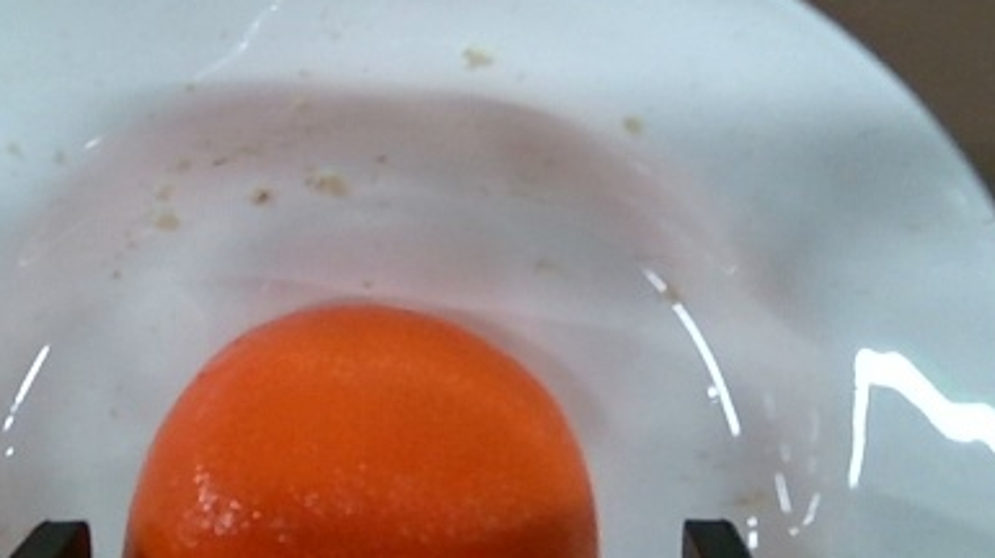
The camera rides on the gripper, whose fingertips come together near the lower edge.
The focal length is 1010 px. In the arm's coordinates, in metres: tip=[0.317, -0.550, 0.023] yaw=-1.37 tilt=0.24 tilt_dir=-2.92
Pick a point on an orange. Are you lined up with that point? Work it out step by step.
Orange: at (360, 556)
Spot straight below the gripper: (389, 544)
Gap right in the picture ≈ -0.002 m
Gap up in the picture ≈ 0.021 m
Picture right, in the arm's axes = (cos(yaw), sin(yaw)) = (cos(-1.37), sin(-1.37)) = (0.199, -0.980)
Picture up, in the arm's axes = (-sin(yaw), cos(yaw)) = (0.980, 0.199)
Move = gap right · picture right + gap up · picture up = -0.002 · (0.199, -0.980) + 0.021 · (0.980, 0.199) = (0.020, 0.006) m
Target = tip + move = (0.317, -0.550) + (0.020, 0.006) = (0.337, -0.544) m
Distance to move = √(0.020² + 0.006²) = 0.021 m
Lined up (within 0.02 m)? 0.021 ≥ 0.02, so no
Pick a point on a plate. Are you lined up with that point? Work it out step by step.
Plate: at (218, 104)
Spot straight below the gripper: (389, 544)
Gap right in the picture ≈ -0.026 m
Gap up in the picture ≈ 0.070 m
Picture right, in the arm's axes = (cos(yaw), sin(yaw)) = (cos(-1.37), sin(-1.37)) = (0.199, -0.980)
Picture up, in the arm's axes = (-sin(yaw), cos(yaw)) = (0.980, 0.199)
Move = gap right · picture right + gap up · picture up = -0.026 · (0.199, -0.980) + 0.070 · (0.980, 0.199) = (0.063, 0.039) m
Target = tip + move = (0.317, -0.550) + (0.063, 0.039) = (0.380, -0.511) m
Distance to move = √(0.063² + 0.039²) = 0.074 m
Lined up (within 0.02 m)? 0.074 ≥ 0.02, so no
